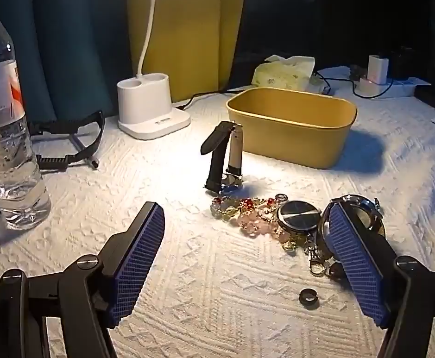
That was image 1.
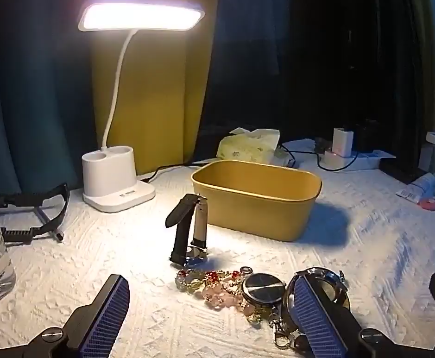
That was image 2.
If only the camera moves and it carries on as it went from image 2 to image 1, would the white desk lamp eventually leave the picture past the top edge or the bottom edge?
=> the top edge
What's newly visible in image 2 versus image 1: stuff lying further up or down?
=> up
